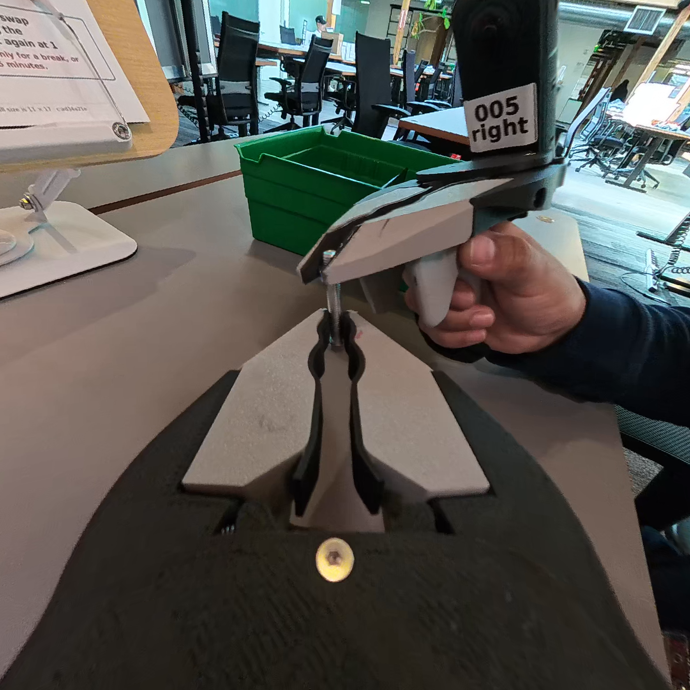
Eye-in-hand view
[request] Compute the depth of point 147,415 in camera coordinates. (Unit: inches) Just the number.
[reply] 7.9
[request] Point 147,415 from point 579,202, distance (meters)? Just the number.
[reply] 4.928
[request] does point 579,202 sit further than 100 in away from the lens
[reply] Yes
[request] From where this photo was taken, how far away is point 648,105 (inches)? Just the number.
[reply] 179.5
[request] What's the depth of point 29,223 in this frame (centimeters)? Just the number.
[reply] 31.9
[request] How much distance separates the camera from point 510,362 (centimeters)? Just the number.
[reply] 26.1
